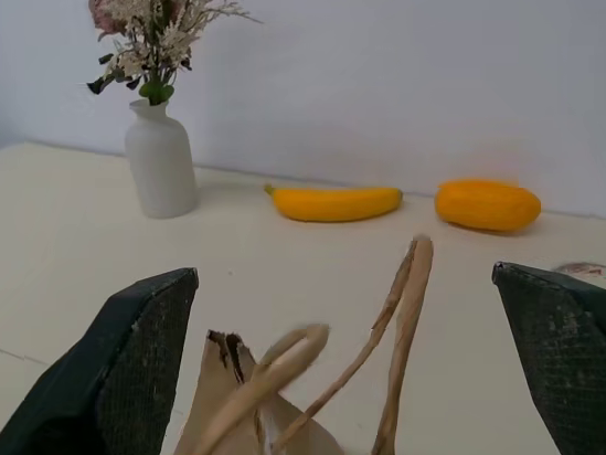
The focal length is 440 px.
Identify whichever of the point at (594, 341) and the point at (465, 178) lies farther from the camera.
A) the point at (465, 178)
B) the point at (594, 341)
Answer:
A
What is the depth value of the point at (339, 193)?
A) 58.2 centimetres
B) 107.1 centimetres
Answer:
A
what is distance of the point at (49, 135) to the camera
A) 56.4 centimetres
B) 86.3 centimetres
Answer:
B
